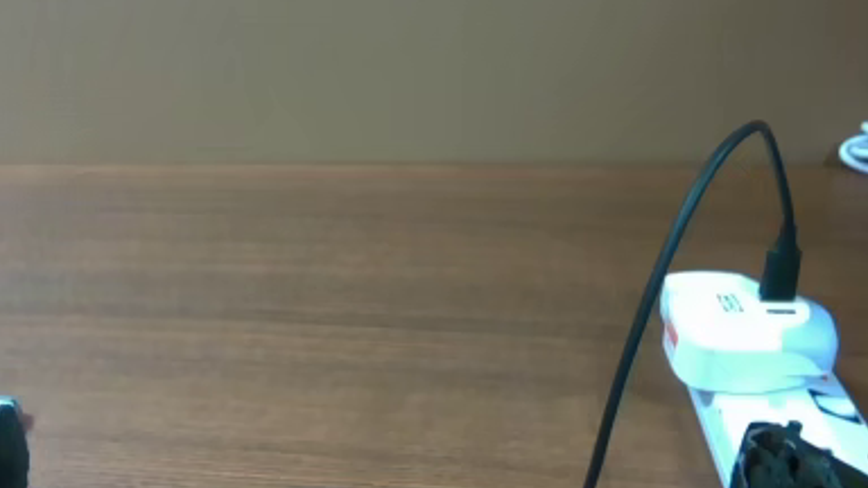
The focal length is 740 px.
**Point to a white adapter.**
column 747, row 324

